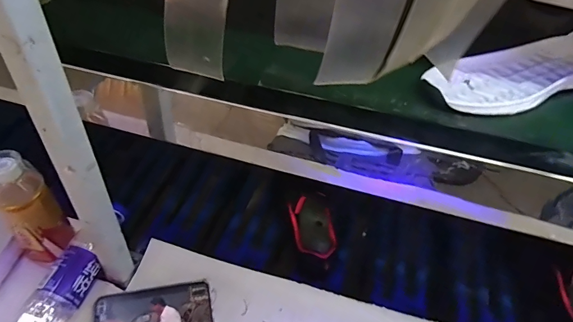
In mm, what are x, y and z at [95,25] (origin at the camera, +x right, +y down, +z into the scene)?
(-292, -207, 578)

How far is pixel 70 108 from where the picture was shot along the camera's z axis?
14.67 inches

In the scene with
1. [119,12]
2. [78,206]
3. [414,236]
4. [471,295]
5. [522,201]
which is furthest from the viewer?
[522,201]

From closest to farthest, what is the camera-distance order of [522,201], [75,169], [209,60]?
[209,60]
[75,169]
[522,201]

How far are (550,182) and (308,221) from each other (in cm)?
94.0

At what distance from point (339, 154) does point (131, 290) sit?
552 mm

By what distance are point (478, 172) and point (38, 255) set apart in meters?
1.316

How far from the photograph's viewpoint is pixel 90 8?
551 mm

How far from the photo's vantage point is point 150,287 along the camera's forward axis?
1.892ft

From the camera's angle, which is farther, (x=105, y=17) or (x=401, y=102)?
(x=105, y=17)

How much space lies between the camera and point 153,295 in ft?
1.874

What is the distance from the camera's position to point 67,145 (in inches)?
15.30

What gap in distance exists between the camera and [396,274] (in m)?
0.719

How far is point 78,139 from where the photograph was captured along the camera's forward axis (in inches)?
15.54

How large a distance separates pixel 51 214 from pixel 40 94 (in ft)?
0.975

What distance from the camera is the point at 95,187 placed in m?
0.447

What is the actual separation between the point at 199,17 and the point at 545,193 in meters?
1.309

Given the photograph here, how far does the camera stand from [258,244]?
73.1 centimetres

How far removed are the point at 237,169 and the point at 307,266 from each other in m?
0.282

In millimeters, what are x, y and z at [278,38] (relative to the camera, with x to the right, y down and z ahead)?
(-7, -105, 333)

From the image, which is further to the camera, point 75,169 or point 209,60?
point 75,169

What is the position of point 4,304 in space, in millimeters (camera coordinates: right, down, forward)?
(-403, 205, 547)

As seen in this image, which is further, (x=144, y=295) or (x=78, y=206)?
(x=144, y=295)
